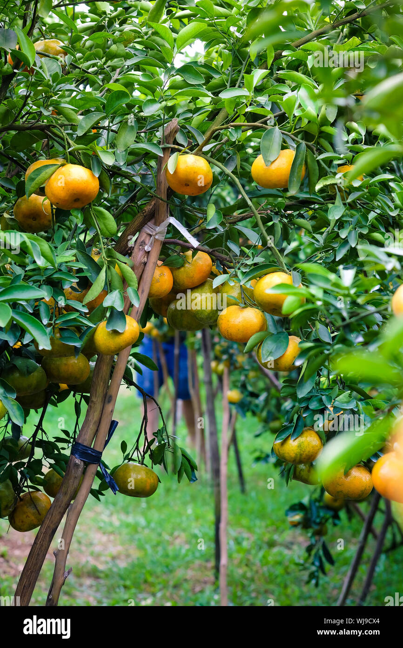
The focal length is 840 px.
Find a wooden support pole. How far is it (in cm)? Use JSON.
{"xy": [81, 438], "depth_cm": 116.1}
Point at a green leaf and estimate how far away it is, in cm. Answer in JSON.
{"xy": [352, 448], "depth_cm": 70.8}
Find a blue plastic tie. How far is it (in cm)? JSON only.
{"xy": [96, 456], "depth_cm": 115.5}
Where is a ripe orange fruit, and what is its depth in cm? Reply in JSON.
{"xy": [71, 187], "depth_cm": 102.4}
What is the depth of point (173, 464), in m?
1.274
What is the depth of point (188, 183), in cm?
108.4
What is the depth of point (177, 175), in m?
1.076
